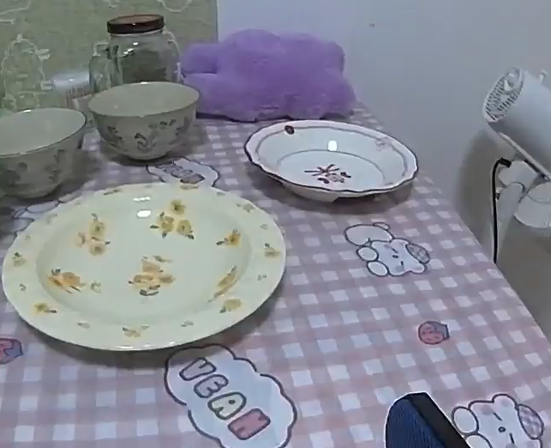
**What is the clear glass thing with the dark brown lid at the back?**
A glass jar

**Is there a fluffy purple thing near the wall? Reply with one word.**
Yes

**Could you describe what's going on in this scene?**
Several floral-patterned dishes and bowls sit on a table covered with a pink checked cloth printed with cartoon bears. Behind them are a glass jar with a dark lid and a fluffy purple plush item. A white device with a round grille stands beside the table on the right.

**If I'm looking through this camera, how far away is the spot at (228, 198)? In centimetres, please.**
about 44.2 cm

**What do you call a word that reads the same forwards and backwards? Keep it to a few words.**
A palindrome

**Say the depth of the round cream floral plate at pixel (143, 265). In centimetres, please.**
about 40.3 cm

